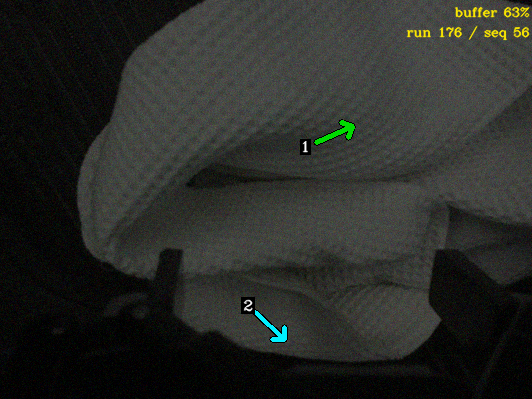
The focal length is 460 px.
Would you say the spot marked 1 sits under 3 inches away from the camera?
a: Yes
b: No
b
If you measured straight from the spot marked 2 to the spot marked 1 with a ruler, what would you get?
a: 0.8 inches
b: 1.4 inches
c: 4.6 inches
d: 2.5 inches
c
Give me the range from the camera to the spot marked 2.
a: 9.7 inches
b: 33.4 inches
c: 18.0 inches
a
